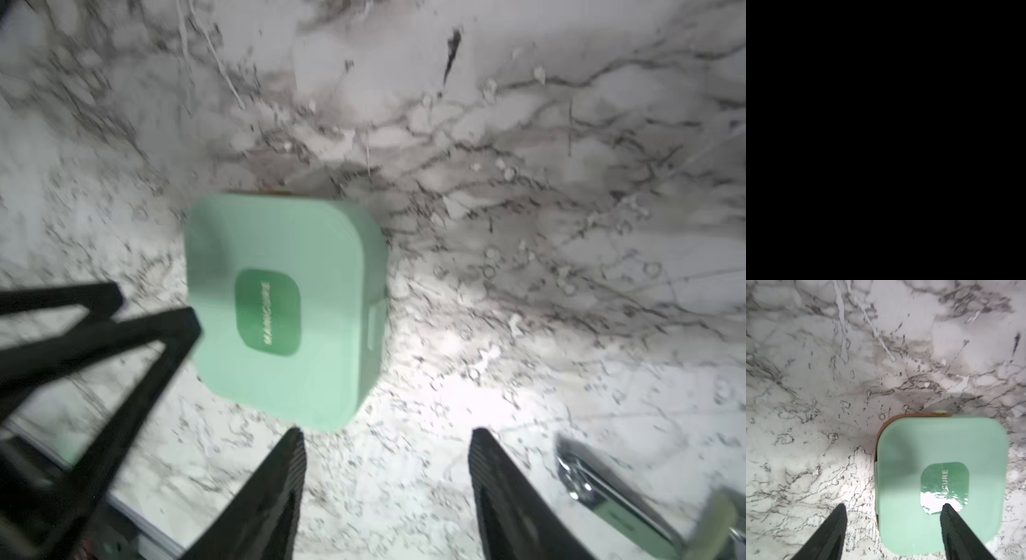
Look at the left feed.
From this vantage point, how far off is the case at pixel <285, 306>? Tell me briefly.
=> Estimated at 5.8 inches.
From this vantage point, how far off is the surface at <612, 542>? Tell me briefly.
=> Estimated at 5.5 inches.
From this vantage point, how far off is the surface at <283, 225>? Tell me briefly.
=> Estimated at 5.5 inches.
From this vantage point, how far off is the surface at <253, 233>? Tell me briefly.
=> Estimated at 5.7 inches.
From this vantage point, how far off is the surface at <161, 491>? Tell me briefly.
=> Estimated at 10.9 inches.
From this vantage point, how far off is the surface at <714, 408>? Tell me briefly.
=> Estimated at 4.5 inches.
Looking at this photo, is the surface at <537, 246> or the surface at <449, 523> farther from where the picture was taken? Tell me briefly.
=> The surface at <449, 523> is more distant.
